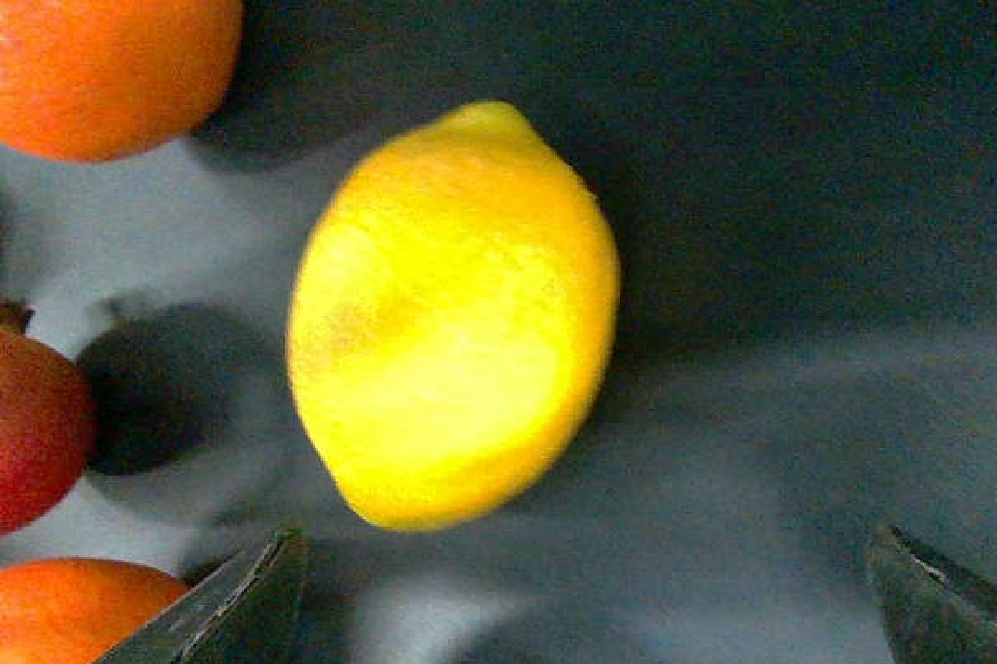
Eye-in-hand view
How far does the camera sit from the red apple at (33, 420)? (in inches) A rough figure will do. Leave out the unit.
Answer:
7
From the tips of the fingers, how far is it to the lemon at (454, 313)? (in inches) A rough figure will do. Leave out the unit.
Answer:
2
does the gripper's pointing line pass within 2 inches of the red apple at (33, 420)
Answer:
No
